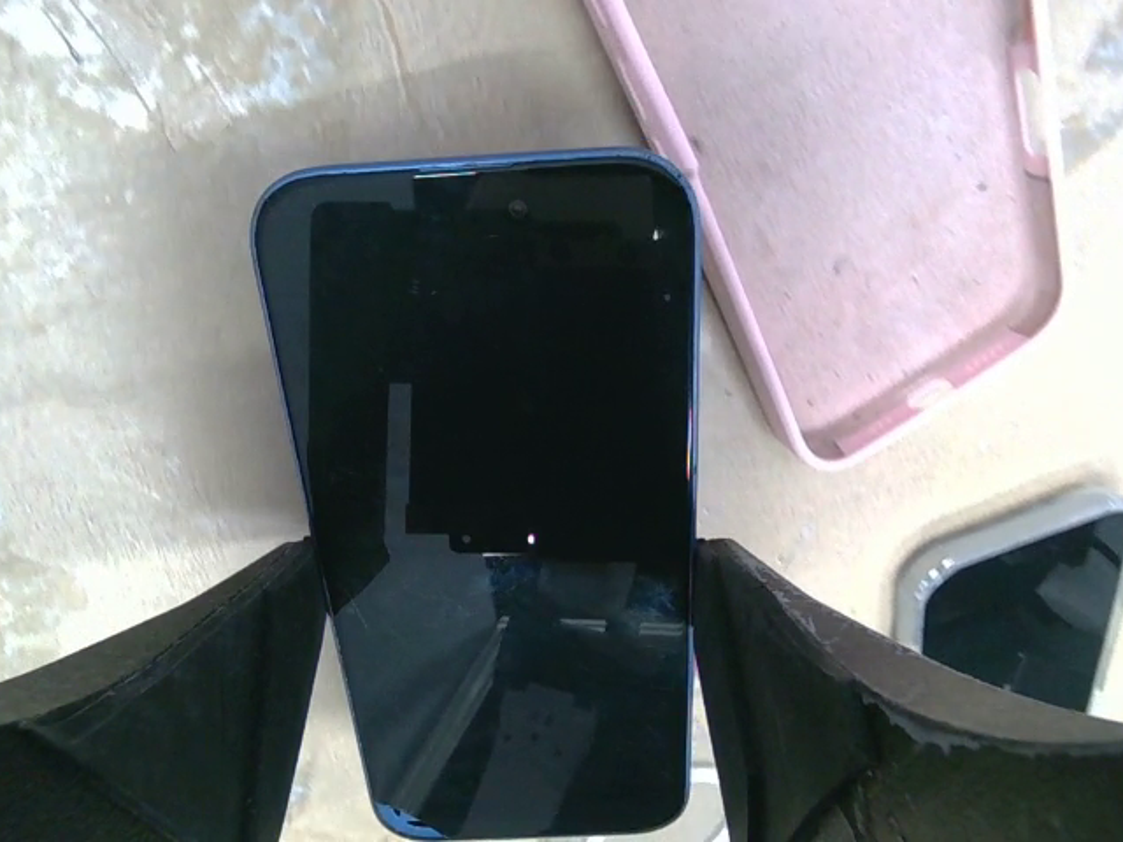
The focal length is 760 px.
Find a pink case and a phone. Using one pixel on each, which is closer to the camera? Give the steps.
Pink case: pixel (850, 139), depth ≈ 14.9 cm
Phone: pixel (483, 297), depth ≈ 12.1 cm
Comparison: 12.1 < 14.9
Closer: phone
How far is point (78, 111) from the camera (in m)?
0.114
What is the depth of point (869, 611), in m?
0.222
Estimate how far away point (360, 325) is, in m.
0.122
